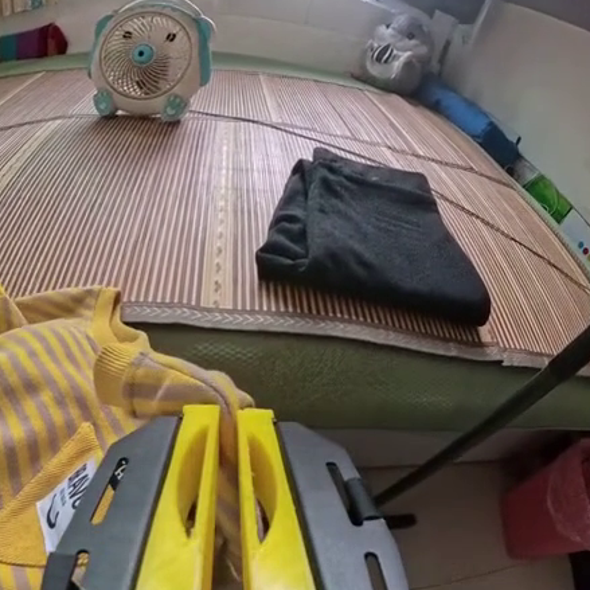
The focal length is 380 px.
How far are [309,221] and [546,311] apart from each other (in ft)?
1.633

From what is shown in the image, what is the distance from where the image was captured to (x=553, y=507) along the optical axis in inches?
28.31

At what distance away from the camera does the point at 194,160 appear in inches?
29.36

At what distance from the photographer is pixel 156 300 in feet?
1.500

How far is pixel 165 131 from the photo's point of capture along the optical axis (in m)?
0.846

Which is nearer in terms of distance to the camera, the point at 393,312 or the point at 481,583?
the point at 393,312

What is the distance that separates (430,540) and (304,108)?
1.288m

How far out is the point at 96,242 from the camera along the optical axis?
0.517 metres

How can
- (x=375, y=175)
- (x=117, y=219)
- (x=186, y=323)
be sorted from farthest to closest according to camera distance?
(x=375, y=175), (x=117, y=219), (x=186, y=323)

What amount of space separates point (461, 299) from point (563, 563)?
104.6cm

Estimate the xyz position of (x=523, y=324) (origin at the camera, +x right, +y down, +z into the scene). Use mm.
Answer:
(405, 26, 620)

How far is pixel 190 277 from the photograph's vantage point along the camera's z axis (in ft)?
1.636

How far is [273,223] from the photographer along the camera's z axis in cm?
58.8

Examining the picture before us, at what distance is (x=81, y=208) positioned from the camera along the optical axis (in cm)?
57.0

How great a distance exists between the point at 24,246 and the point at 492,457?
49.66 inches

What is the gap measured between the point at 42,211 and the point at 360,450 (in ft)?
2.639

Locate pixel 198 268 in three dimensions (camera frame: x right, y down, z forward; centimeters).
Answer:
(-13.0, -4.0, 51.6)

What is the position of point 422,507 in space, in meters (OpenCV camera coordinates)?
(0.360, 0.532, 0.867)

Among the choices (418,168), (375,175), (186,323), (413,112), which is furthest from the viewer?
(413,112)

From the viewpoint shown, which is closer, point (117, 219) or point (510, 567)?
point (117, 219)

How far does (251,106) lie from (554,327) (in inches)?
37.25

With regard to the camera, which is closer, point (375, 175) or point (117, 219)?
point (117, 219)

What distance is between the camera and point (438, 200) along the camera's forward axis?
863mm
